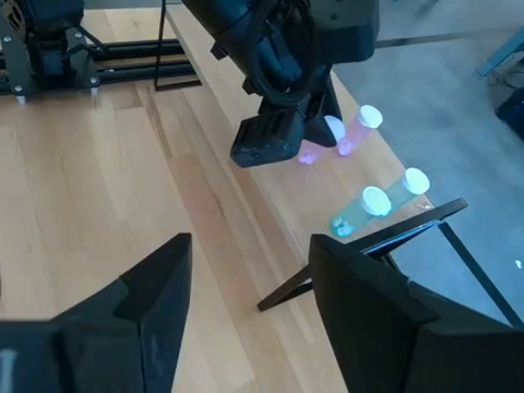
### Align with the pale round bottle cap located at column 374, row 198: left or right?
Right

### how far do the fingers have to go forward to get to the pink bottle located at column 367, row 121
No need to be exact.
0.29 metres

### How far forward along the approach axis does the pale round bottle cap located at column 374, row 198 sit relative to the gripper's fingertips? No need to be exact.
0.20 metres

### Tell me the sideways distance I'd have to cover to line up with the pink bottle located at column 367, row 121. No need to be exact.
0.15 metres to the right

